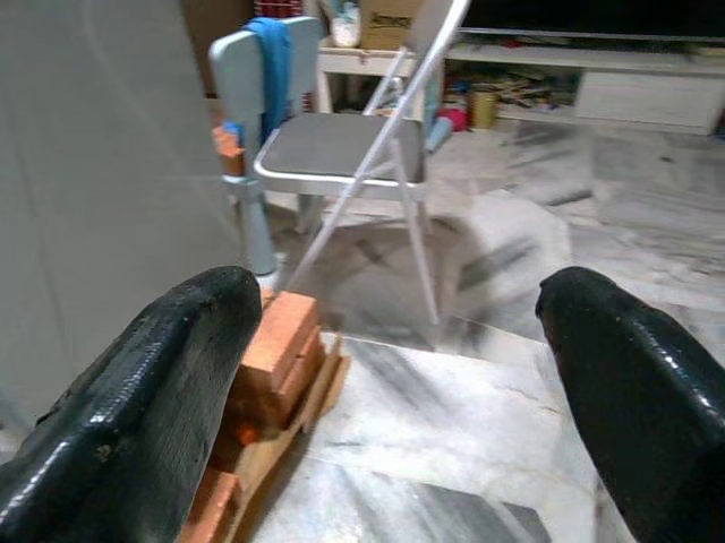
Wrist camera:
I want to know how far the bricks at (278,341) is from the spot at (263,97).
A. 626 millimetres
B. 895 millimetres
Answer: A
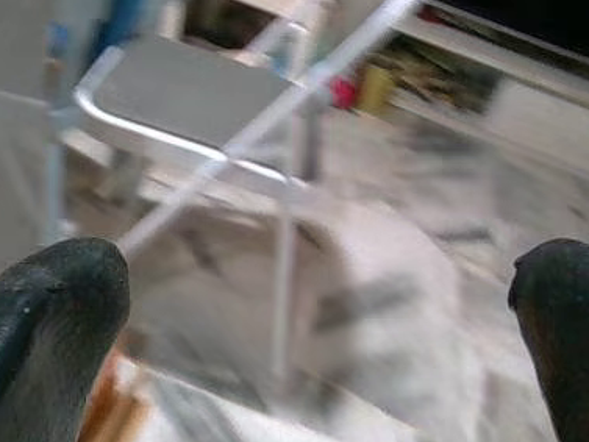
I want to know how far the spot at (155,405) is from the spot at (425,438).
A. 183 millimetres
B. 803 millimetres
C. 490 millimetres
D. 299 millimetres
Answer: C
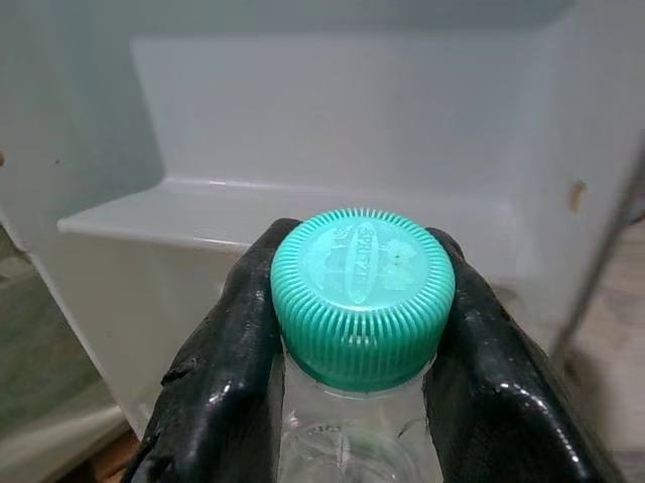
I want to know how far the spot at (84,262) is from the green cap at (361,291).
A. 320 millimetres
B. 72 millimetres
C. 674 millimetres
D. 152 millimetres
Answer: A
